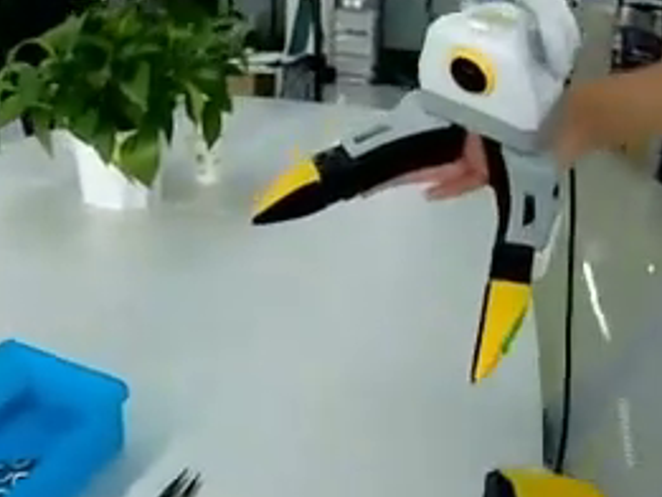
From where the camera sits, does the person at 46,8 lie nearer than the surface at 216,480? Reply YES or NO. NO
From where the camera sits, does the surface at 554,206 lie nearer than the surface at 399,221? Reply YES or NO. YES
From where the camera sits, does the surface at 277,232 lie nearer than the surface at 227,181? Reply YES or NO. YES
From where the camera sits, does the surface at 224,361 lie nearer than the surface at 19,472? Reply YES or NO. NO
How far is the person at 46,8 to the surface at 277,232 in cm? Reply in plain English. As the crow flies, the person at 46,8 to the surface at 277,232 is 120.8 centimetres.
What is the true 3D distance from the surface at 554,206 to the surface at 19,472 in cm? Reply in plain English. Measured point to point, the surface at 554,206 and the surface at 19,472 are 37.5 centimetres apart.
